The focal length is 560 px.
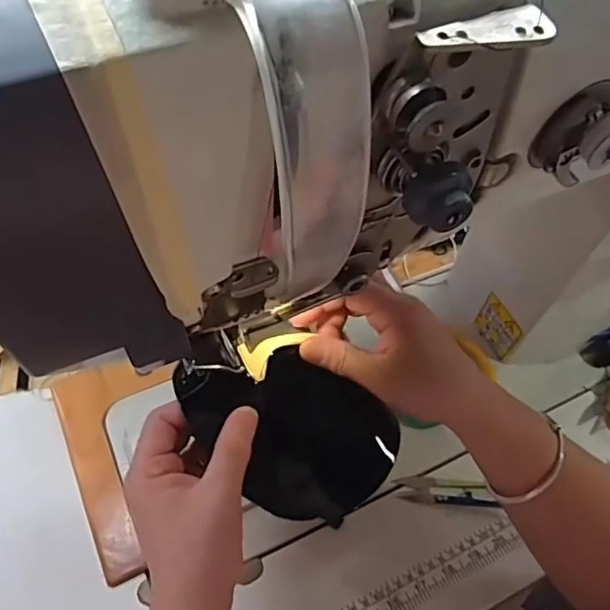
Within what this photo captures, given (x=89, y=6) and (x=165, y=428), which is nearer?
(x=89, y=6)

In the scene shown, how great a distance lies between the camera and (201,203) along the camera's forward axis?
0.169 m

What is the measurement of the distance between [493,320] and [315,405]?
222 mm

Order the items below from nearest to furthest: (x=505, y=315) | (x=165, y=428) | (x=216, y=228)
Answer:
1. (x=216, y=228)
2. (x=165, y=428)
3. (x=505, y=315)

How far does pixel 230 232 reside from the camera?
0.620 ft

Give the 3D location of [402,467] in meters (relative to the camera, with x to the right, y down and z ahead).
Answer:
(0.086, 0.144, 0.488)

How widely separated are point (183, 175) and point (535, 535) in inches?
14.01

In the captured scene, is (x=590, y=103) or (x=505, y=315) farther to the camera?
(x=505, y=315)

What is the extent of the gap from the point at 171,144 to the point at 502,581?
0.422 meters

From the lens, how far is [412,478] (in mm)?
481

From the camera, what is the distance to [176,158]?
15.1 cm

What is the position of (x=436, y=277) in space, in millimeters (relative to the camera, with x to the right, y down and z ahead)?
(141, -29, 593)

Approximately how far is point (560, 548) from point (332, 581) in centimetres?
17.2

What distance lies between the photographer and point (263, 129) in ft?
0.515

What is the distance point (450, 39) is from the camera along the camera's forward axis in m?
0.146

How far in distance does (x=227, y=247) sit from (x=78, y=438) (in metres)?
0.378

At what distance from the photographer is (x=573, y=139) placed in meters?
0.203

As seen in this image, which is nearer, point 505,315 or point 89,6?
point 89,6

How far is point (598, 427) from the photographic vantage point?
0.512 meters

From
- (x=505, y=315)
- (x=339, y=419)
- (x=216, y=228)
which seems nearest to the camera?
(x=216, y=228)

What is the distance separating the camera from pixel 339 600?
425 mm

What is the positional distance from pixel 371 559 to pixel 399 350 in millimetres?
208

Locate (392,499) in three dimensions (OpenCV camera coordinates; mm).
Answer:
(75, 167, 473)
